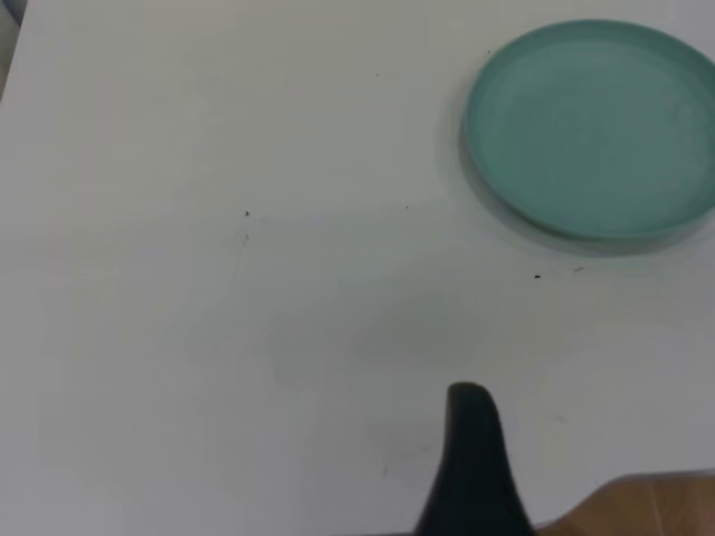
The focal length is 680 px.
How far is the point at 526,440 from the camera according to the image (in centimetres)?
42.0

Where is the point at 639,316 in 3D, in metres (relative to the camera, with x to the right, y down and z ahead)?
(0.180, 0.027, 0.452)

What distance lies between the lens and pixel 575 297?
1.511ft

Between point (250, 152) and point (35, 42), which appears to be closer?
point (250, 152)

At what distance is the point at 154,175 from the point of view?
1.728 ft

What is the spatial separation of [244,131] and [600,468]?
35.4cm

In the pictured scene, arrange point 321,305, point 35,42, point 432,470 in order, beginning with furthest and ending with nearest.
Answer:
point 35,42, point 321,305, point 432,470

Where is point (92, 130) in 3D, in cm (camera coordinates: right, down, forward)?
(-21.8, -11.7, 55.1)

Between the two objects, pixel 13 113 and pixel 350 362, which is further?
pixel 13 113

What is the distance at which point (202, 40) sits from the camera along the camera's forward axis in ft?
1.931

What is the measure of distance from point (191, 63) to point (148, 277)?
202mm

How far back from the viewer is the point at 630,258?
471mm

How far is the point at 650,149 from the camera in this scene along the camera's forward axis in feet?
1.668

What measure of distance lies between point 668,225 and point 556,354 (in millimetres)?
125

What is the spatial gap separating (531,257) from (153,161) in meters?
0.295

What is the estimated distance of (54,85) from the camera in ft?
1.885

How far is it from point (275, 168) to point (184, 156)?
72mm

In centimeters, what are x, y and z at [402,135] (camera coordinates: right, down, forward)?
(2.9, -10.9, 53.1)

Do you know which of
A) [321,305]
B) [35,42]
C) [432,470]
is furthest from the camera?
[35,42]

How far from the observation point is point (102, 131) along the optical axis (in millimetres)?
549

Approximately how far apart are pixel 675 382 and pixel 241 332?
0.280 metres

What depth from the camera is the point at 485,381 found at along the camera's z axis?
0.438 m
